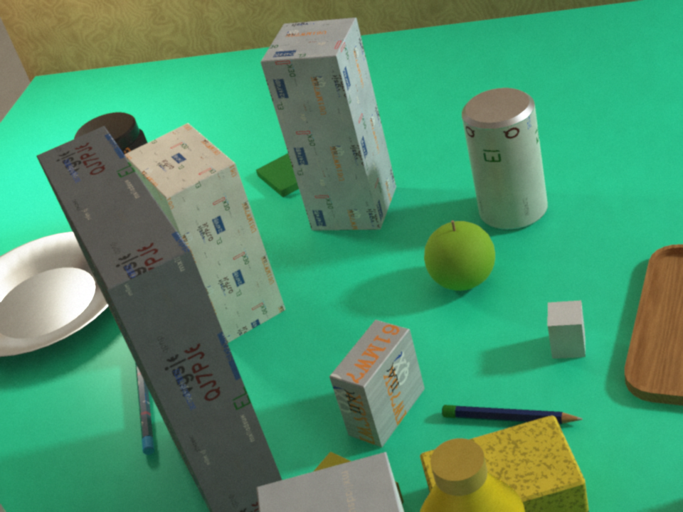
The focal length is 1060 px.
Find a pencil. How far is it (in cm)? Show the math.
Pixel: (504, 414)
Endpoints: (442, 410), (582, 419)
Size in the image = √((582 − 442)² + (419 − 410)²) = 140 px
Actual size ≈ 10.9 cm
Depth = focal length × actual size / size in the image = 1060 × 10.9 / 140 = 82.5 cm
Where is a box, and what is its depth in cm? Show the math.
Pixel: (212, 225)
Endpoints: (165, 133), (267, 319)
Size in the image = √((267 − 165)² + (319 − 133)²) = 212 px
Actual size ≈ 19.4 cm
Depth = focal length × actual size / size in the image = 1060 × 19.4 / 212 = 97.0 cm
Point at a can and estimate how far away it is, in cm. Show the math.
Pixel: (505, 158)
Endpoints: (495, 89), (515, 229)
Size in the image = √((515 − 495)² + (229 − 89)²) = 141 px
Actual size ≈ 13.3 cm
Depth = focal length × actual size / size in the image = 1060 × 13.3 / 141 = 100.0 cm
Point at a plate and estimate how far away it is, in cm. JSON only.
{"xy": [45, 294], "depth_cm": 109.0}
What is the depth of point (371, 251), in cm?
103.0
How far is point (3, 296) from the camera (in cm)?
110.3
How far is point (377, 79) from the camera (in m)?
1.294
